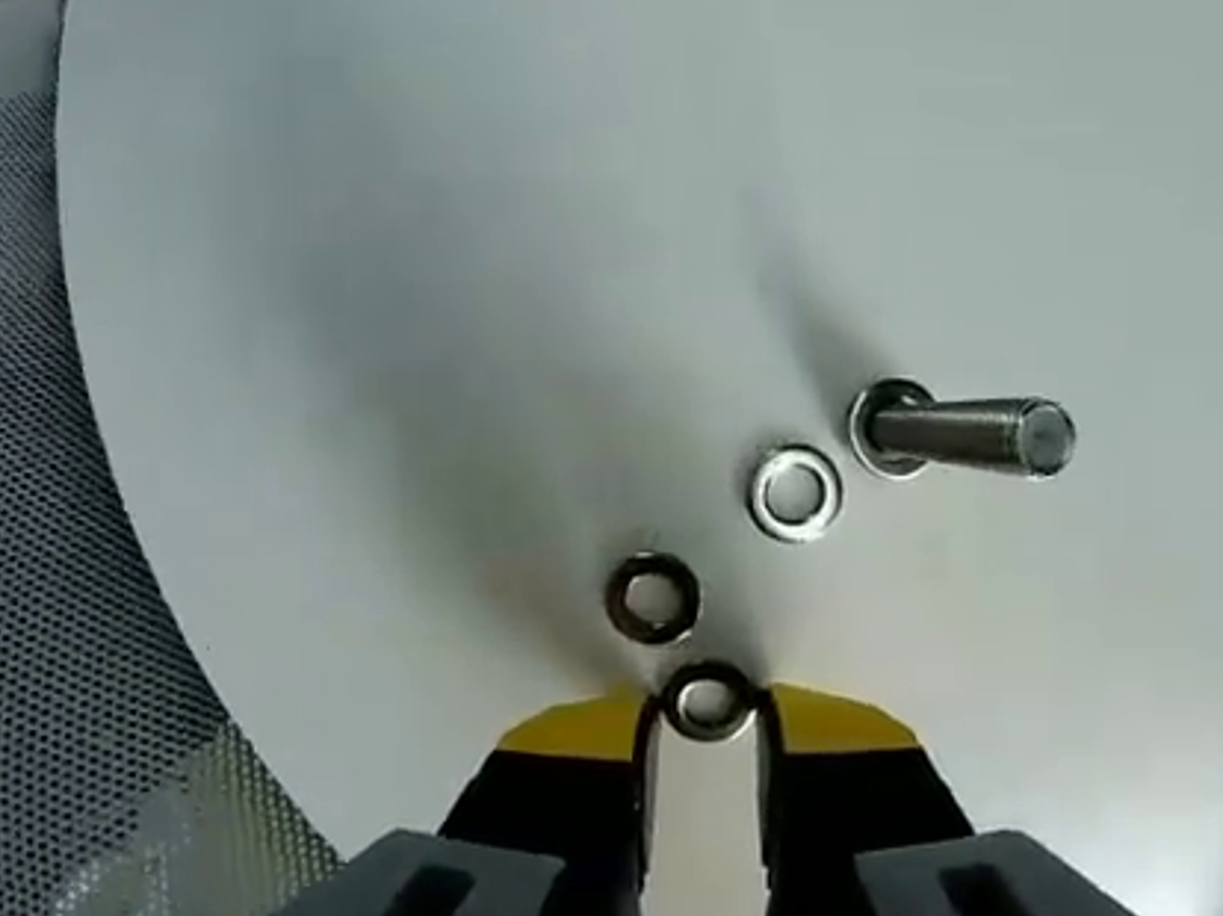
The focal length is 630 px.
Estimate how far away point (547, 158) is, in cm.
12.3
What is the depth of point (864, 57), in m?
0.124
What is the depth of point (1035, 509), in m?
0.124
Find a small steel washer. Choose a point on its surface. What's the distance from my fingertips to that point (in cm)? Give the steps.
Where the fingertips would meet: pixel (734, 671), depth ≈ 12.8 cm
Small steel washer: pixel (787, 459), depth ≈ 12.1 cm
Forward = object depth - fingertip depth = 12.1 - 12.8 = -0.7 cm
Right of the fingertips ≈ 0.9 cm
Down from the fingertips ≈ -4.7 cm
Straight-line distance = √(forward² + right² + down²) = √((-0.7)² + 0.9² + (-4.7)²) = 4.8 cm
